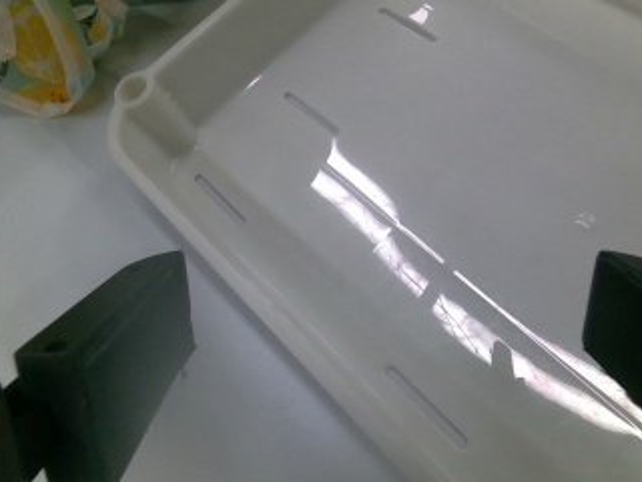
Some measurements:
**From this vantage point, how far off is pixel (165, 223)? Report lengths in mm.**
In this image, the depth of pixel (165, 223) is roughly 194 millimeters.

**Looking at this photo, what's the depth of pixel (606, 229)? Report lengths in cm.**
The range from the camera to pixel (606, 229) is 15.2 centimeters.

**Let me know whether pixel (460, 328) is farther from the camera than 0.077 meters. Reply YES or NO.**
YES

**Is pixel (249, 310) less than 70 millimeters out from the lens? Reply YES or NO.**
NO

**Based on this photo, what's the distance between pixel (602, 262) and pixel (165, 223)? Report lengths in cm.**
Pixel (165, 223) lies at a distance from pixel (602, 262) of about 16.6 centimeters.

